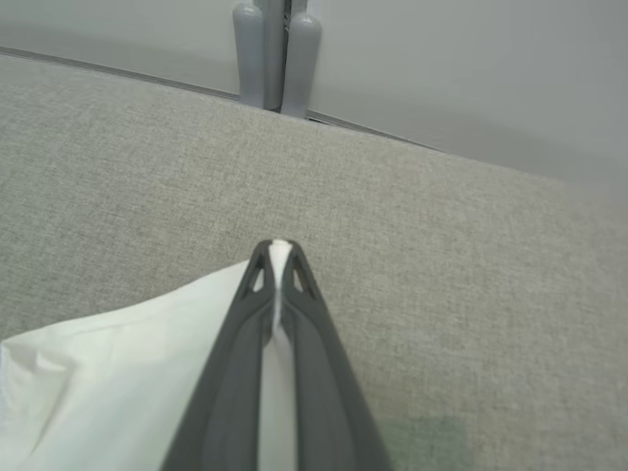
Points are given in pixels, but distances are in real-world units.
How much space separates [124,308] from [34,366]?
37mm

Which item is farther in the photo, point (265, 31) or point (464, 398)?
point (265, 31)

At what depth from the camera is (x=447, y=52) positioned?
0.38m

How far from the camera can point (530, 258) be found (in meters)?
0.16

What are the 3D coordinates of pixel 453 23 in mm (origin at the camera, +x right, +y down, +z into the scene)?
(146, -223, 345)

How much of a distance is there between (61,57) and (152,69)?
16.5cm

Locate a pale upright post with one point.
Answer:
(276, 53)

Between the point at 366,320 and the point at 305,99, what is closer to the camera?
the point at 366,320

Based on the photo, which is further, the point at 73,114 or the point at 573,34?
the point at 573,34

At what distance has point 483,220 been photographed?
0.560 ft

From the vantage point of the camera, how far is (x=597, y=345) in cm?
15.1

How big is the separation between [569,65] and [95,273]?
47.8 cm

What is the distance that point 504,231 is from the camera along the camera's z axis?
6.67 inches

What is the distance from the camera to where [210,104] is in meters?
0.18

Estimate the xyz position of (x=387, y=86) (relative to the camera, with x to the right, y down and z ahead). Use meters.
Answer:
(0.098, -0.201, 0.441)

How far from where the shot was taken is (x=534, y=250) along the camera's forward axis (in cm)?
16.6

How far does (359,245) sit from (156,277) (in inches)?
3.53

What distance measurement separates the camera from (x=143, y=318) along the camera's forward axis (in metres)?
0.12
